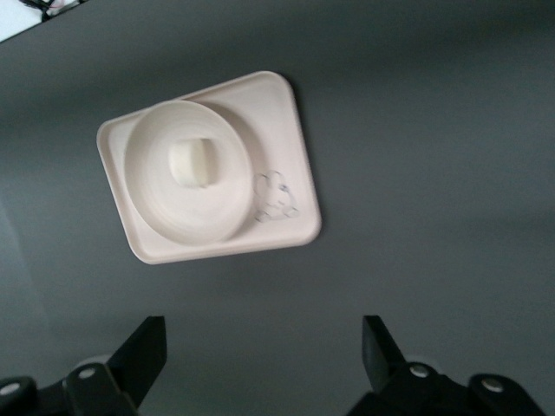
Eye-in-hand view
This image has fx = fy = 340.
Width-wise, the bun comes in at 5cm.
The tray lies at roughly 41cm from the camera.
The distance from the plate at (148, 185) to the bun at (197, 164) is 10cm.
